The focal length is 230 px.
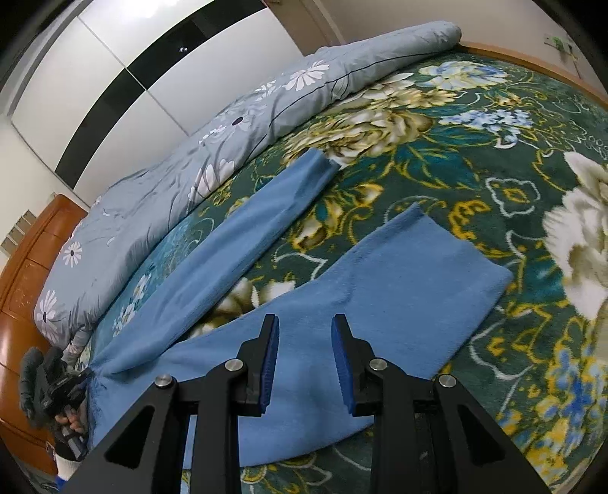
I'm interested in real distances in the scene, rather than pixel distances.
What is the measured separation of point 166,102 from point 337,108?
155.5cm

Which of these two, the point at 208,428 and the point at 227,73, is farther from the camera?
the point at 227,73

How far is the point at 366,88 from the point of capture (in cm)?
37.2

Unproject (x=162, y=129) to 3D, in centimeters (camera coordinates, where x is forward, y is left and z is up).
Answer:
(128.3, 104.2, 96.6)

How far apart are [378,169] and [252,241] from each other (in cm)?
15.9

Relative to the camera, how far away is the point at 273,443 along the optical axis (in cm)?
12.5

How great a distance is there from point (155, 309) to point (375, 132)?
0.415m

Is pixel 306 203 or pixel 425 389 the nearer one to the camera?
pixel 425 389

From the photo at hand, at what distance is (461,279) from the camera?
125 millimetres

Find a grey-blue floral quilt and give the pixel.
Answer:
(198, 167)

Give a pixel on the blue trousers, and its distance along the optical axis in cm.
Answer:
[380, 289], 15.3 cm

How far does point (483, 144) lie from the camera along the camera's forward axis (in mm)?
164

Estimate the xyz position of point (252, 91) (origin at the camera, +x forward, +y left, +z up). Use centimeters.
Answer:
(92.4, 25.5, 84.9)

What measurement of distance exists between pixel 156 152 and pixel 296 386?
1.891 m

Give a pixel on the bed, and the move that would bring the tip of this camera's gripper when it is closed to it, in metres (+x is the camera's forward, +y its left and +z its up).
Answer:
[475,125], offset (0.052, -0.202, 0.194)

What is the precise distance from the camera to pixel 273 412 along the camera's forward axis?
0.139m

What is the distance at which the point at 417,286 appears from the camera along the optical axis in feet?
0.458

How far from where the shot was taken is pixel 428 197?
0.172 meters

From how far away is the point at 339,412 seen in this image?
0.120m

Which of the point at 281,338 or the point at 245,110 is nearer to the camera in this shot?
the point at 281,338
